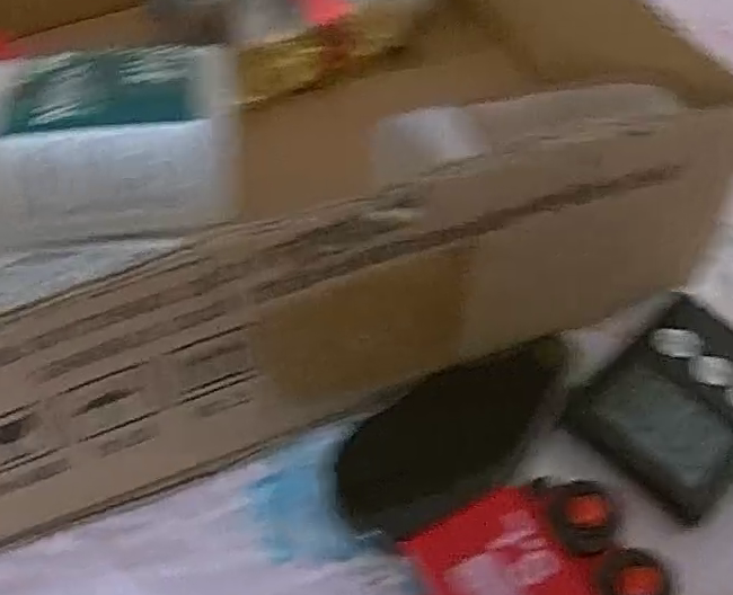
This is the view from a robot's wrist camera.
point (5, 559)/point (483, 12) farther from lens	Point (483, 12)
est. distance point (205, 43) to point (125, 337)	17.6 cm
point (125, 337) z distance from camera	16.3 cm
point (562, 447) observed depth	22.4 cm
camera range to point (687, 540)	20.5 cm
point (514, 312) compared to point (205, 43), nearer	Point (514, 312)
